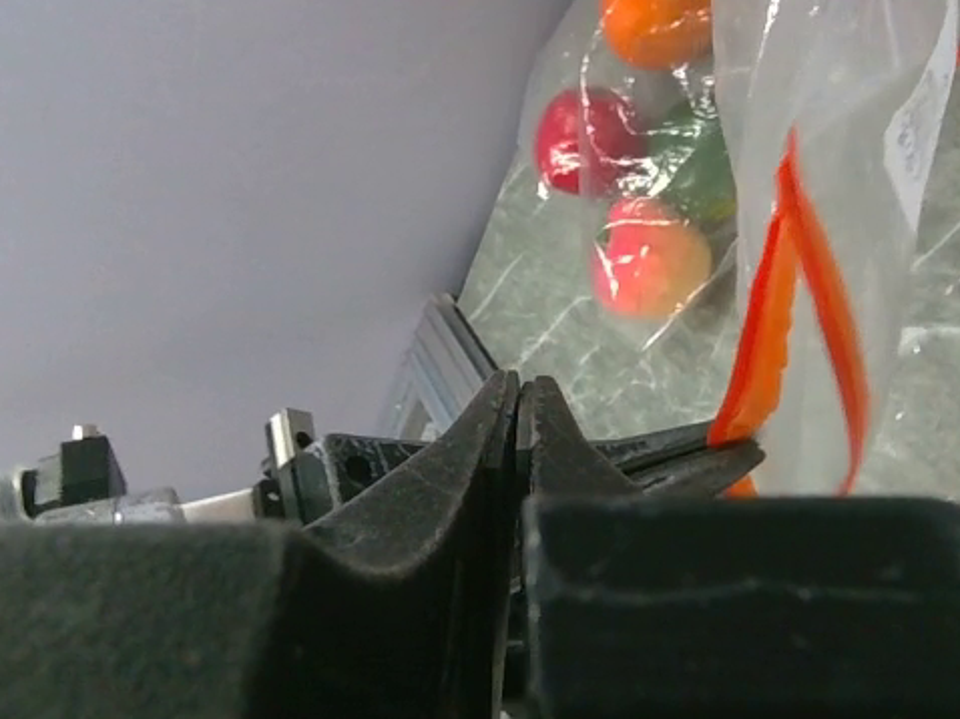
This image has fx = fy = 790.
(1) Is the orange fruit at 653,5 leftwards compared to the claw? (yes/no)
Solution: no
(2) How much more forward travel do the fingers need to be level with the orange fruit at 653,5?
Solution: 14.2 inches
